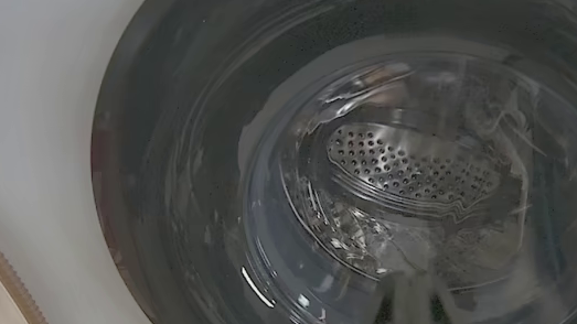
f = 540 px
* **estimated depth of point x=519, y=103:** 38.2 centimeters
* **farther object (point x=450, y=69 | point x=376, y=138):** Point x=376, y=138
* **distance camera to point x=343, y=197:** 48.8 centimeters
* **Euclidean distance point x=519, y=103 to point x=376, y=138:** 11.6 centimeters
